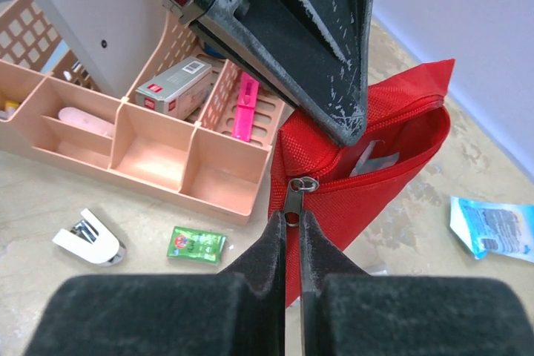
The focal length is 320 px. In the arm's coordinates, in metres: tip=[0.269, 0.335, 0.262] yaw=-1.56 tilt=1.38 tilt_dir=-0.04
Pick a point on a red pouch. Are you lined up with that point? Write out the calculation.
Red pouch: pixel (407, 114)
Going straight down, the gripper lands at: (293, 216)
Offset right in the picture ≈ 0.043 m
Offset up in the picture ≈ 0.036 m
Picture right, in the arm's axes = (cos(yaw), sin(yaw)) = (cos(-1.56), sin(-1.56)) = (0.011, -1.000)
Picture up, in the arm's axes = (-sin(yaw), cos(yaw)) = (1.000, 0.011)
Move = offset right · picture right + offset up · picture up = 0.043 · (0.011, -1.000) + 0.036 · (1.000, 0.011) = (0.036, -0.043) m
New position = tip + move = (0.269, 0.335) + (0.036, -0.043) = (0.305, 0.292) m
Distance to move = √(0.036² + (-0.043)²) = 0.056 m
Lined up (within 0.02 m)? 0.056 ≥ 0.02, so no
